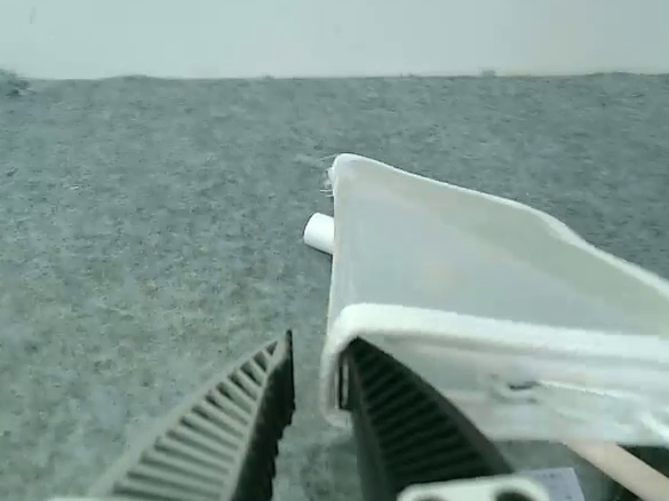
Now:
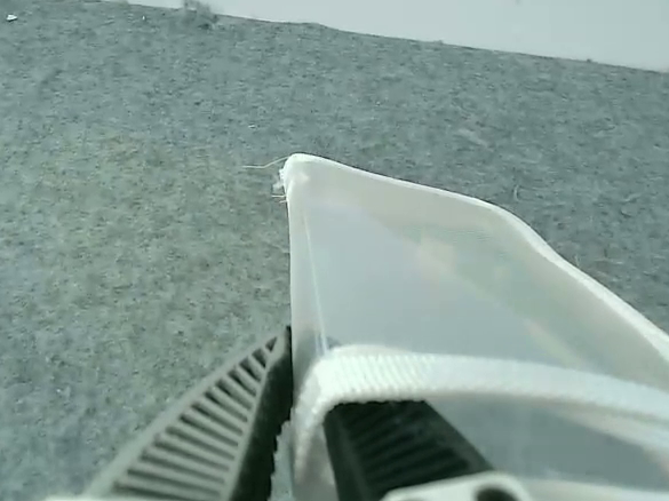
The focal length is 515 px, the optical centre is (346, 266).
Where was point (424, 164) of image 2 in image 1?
[267, 195]
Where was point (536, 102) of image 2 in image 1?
[368, 119]
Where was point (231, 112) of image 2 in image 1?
[51, 177]
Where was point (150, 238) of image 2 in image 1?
out of view
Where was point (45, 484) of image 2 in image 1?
out of view
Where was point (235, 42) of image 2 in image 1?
[49, 105]
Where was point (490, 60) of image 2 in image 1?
[318, 86]
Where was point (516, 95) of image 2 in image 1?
[350, 115]
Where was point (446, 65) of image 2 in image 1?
[277, 97]
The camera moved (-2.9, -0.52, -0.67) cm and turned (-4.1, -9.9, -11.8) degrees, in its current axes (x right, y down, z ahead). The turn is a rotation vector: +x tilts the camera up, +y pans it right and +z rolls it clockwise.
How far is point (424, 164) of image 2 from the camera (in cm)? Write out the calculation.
Match in image 1: (267, 195)
Lens distortion: small
Without the rotation = (267, 195) rotated by (4.1, 9.9, 11.8) degrees = (376, 152)
Disparity in x = 376 - 424 = -48 px
Pixels from centre = 376 - 346 = 30 px
Depth = (focal length × move right - pixels from centre × move ahead) / disparity = (515 × (-2.9) - 30 × (-0.67)) / (-48) = (-1493.5 - (-20.1)) / (-48) = -1473.4 / (-48) = 30.7 cm
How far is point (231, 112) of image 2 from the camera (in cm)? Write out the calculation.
Match in image 1: (51, 177)
Lens distortion: small
Without the rotation = (51, 177) rotated by (4.1, 9.9, 11.8) degrees = (181, 100)
Disparity in x = 181 - 231 = -50 px
Pixels from centre = 181 - 346 = -165 px
Depth = (focal length × move right - pixels from centre × move ahead) / disparity = (515 × (-2.9) - (-165) × (-0.67)) / (-50) = (-1493.5 - 110.55) / (-50) = -1604.05 / (-50) = 32.1 cm
